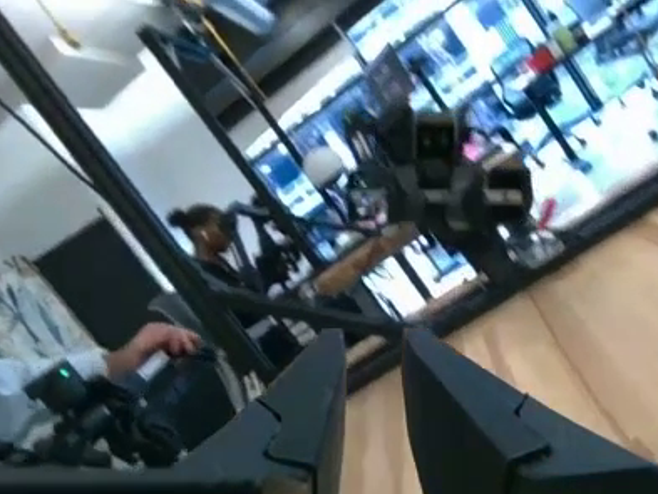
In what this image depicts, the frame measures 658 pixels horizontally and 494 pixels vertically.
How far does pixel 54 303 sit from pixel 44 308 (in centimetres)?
9.5

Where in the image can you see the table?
(637, 335)

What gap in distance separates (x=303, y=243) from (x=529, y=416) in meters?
1.999

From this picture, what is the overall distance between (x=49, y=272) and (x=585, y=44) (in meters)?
3.865

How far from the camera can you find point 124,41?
3.535m

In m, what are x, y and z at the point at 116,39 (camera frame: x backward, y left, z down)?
(-3.471, 1.338, -1.305)

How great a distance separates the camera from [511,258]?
71.2 centimetres

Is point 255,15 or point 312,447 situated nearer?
point 312,447

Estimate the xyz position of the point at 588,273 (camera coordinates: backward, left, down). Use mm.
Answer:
(-622, -299, 31)

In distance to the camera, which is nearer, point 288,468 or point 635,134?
point 288,468

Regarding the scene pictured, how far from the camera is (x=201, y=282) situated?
0.747 metres

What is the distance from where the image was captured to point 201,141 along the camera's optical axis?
3535mm

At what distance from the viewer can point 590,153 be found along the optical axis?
3.882 metres

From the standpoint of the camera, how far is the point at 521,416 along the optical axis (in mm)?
69

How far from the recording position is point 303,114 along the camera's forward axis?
4.203 metres

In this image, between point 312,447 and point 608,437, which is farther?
point 608,437

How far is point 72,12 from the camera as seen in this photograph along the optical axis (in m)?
3.064
